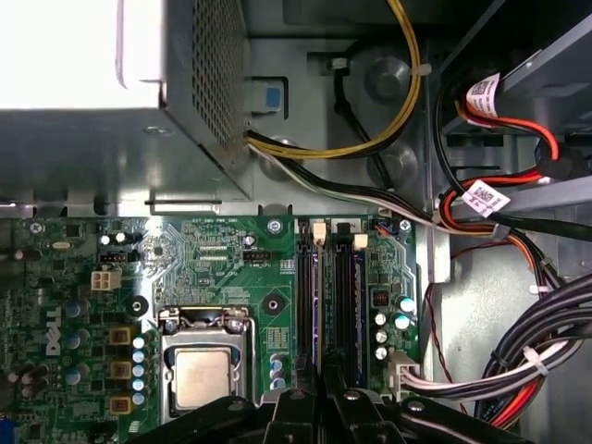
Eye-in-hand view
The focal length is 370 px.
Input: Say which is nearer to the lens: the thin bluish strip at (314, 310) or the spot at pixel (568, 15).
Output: the spot at pixel (568, 15)
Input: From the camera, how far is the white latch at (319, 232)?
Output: 19.0 centimetres
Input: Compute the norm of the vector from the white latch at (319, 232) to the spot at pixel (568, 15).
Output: 12.7 centimetres
